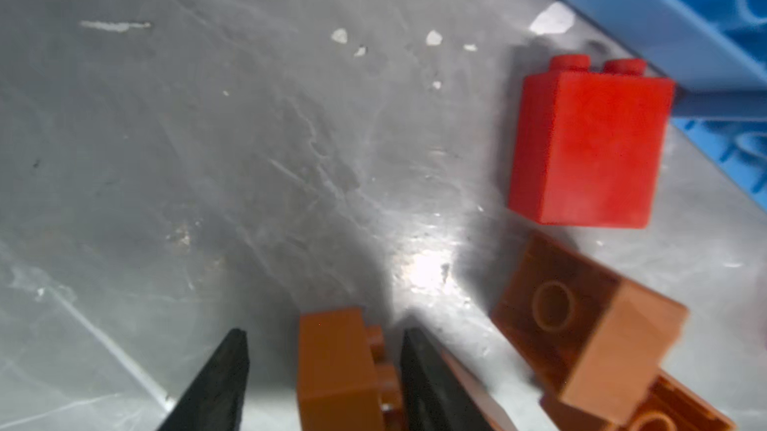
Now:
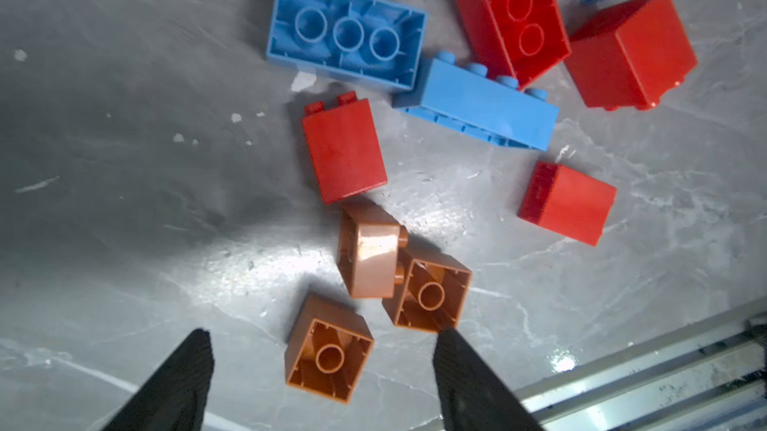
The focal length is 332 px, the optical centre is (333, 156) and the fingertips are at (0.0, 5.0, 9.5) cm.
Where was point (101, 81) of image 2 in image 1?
out of view
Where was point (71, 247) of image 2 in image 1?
[129, 138]
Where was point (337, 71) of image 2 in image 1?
[673, 8]
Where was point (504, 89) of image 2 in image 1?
out of view
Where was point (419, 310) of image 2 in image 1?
out of view
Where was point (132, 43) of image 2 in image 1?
out of view
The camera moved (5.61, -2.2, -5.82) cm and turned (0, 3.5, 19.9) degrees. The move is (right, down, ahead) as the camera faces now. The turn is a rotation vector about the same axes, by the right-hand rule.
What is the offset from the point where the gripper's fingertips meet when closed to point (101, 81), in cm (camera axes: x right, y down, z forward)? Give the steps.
In image 1: out of view, so can't triangulate
Estimated depth ≈ 14.5 cm
Right of the camera ≈ -10.1 cm
Down from the camera ≈ -3.1 cm
From the fingertips = (right, down, depth) - fingertips = (-10.1, -3.1, 14.5) - (0.0, 5.0, 9.5) = (-10.1, -8.1, 5.0) cm
Between the fingers? no
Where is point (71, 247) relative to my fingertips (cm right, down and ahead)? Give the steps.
In image 1: (129, 138)
Lens distortion: small
With the camera's turn undone = (129, 138) rotated by (0, -3.5, -19.9) degrees = (107, 214)
Shift in x = 107 - 71 = 36 px
Pixels from centre = 107 - 333 = -226 px
Depth = (focal length * move right - pixels from centre * move ahead) / shift = (332 * 5.61 - (-226) * (-5.82)) / 36 = (1862.52 - 1315.32) / 36 = 547.2 / 36 = 15.2 cm
Right of the camera ≈ -12.0 cm
Down from the camera ≈ 3.9 cm
From the fingertips = (right, down, depth) - fingertips = (-12.0, 3.9, 15.2) - (0.0, 5.0, 9.5) = (-12.0, -1.1, 5.7) cm
Between the fingers? no
